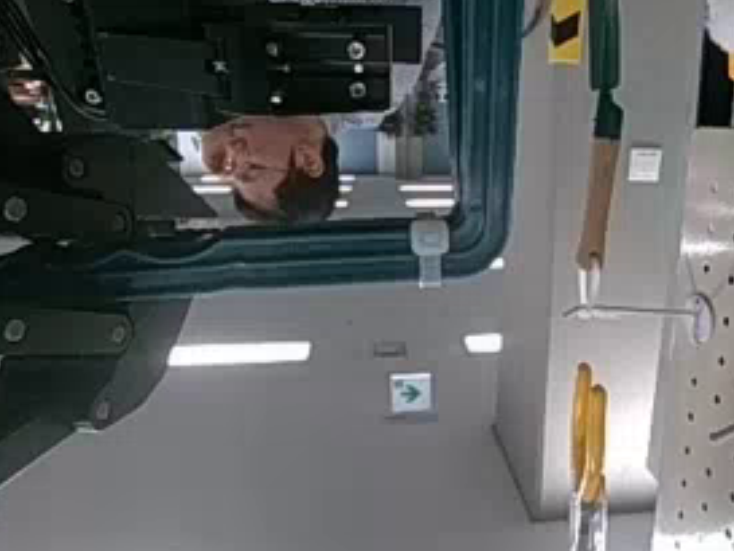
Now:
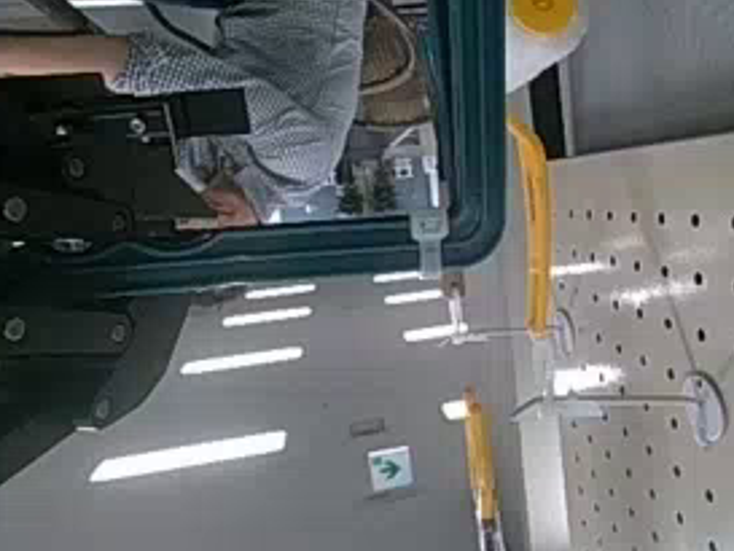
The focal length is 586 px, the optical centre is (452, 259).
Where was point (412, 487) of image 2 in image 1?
[432, 412]
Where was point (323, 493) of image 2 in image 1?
[343, 406]
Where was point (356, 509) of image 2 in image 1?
[373, 429]
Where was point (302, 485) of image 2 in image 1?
[323, 396]
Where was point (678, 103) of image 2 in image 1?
out of view
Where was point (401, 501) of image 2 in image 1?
[421, 424]
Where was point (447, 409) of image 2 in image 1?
[471, 342]
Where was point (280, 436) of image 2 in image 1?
[306, 348]
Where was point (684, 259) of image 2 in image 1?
out of view
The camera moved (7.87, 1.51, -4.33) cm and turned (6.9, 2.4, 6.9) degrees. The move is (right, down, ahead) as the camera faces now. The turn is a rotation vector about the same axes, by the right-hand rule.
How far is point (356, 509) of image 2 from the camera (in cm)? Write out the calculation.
In image 1: (373, 429)
Lens distortion: small
With the camera's turn undone = (373, 429) rotated by (-6.9, -2.4, -6.9) degrees = (370, 520)
Parallax in x = 370 - 356 = 14 px
Pixels from centre = 370 - 452 = -82 px
Depth = (focal length * move right - pixels from centre * move ahead) / parallax = (586 * 7.87 - (-82) * (-4.33)) / 14 = (4611.82 - 355.06) / 14 = 4256.76 / 14 = 304.1 cm
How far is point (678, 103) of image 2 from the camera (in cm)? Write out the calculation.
In image 1: out of view, so can't triangulate
Depth by eye ≈ 33.5 cm
